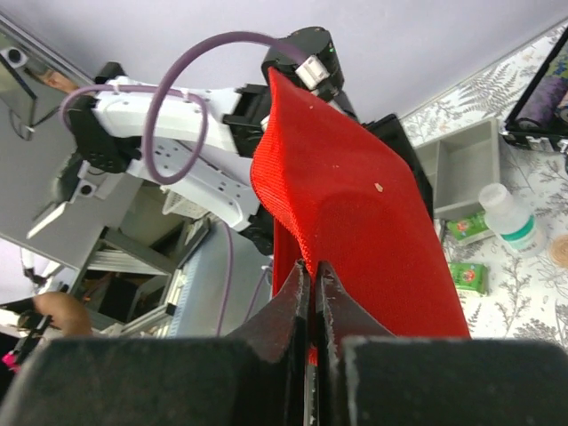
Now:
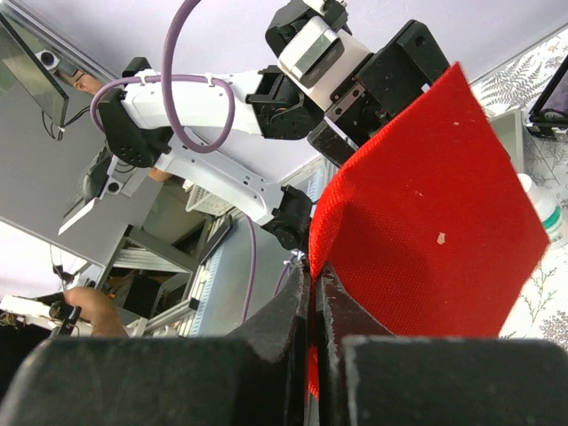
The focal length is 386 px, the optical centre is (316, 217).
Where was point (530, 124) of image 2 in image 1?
[505, 132]
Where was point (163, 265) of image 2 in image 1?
[140, 267]
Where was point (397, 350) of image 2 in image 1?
on the gripper
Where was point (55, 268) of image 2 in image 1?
[26, 270]
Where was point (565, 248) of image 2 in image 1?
[539, 256]
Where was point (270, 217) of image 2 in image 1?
[246, 223]
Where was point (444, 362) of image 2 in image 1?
on the gripper
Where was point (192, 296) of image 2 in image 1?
[169, 301]
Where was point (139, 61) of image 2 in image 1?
[112, 67]
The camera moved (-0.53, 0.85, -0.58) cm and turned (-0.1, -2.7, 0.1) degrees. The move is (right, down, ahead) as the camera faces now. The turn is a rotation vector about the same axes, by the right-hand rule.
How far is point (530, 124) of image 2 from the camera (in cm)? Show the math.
Match in image 1: (505, 132)
Lens distortion: small
With the camera's turn undone = (505, 132) rotated by (0.1, 2.7, -0.1) degrees = (528, 129)
Parallax in y = 129 − 124 = 5 px, too small to triangulate
Estimated depth ≈ 49.9 cm
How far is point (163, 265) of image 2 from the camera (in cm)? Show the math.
Match in image 1: (140, 267)
Lens distortion: small
With the camera's turn undone = (140, 267) rotated by (0.1, 2.7, -0.1) degrees = (162, 266)
Parallax in x = 162 − 163 = -1 px, too small to triangulate
Estimated depth ≈ 271.8 cm
